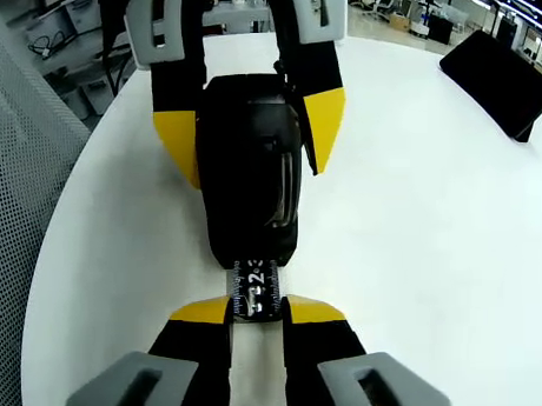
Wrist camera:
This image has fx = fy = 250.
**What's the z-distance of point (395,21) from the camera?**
approx. 289.0 cm

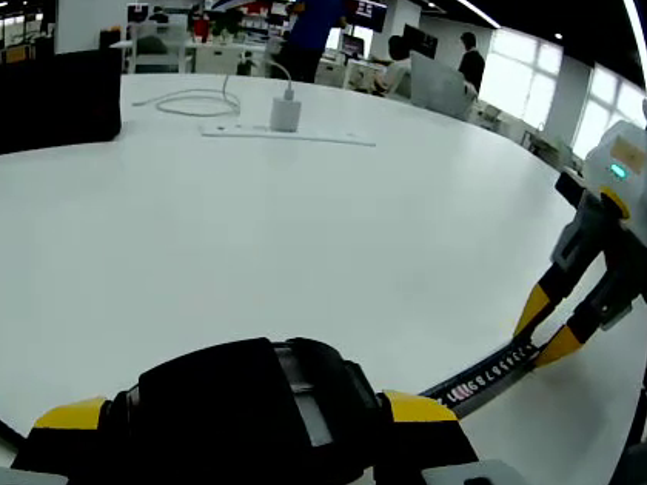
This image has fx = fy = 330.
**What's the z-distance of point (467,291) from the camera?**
approx. 27.2 cm

